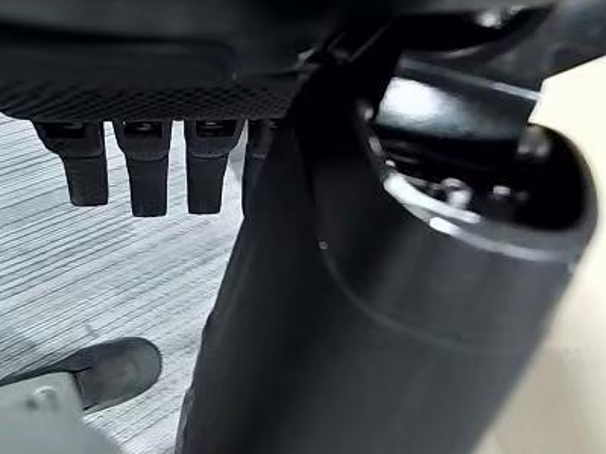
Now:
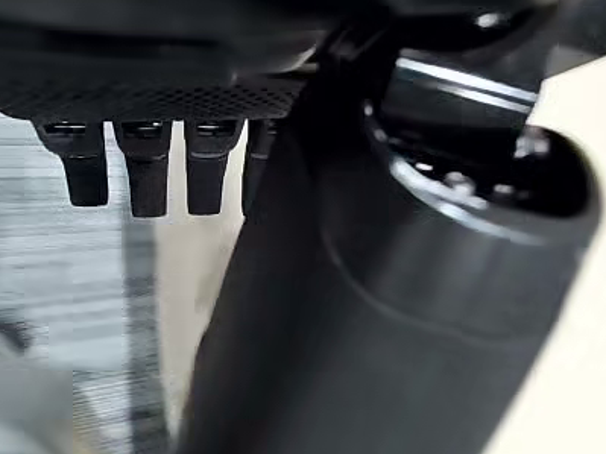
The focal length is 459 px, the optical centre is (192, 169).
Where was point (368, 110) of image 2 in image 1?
on the gripper
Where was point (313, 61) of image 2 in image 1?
on the gripper
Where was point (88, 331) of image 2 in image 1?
hidden
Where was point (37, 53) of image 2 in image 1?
on the gripper
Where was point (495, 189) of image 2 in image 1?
on the gripper
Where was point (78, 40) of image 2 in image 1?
on the gripper
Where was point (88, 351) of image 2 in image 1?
hidden
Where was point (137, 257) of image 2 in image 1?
hidden
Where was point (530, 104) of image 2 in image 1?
on the gripper
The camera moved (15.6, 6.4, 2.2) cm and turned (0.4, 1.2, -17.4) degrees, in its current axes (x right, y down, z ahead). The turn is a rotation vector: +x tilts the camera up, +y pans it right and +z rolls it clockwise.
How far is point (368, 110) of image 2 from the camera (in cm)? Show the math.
In image 1: it moves with the camera, so can't triangulate
Depth ≈ 5.5 cm
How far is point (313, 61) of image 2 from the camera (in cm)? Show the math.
In image 1: it moves with the camera, so can't triangulate
Depth ≈ 6.7 cm
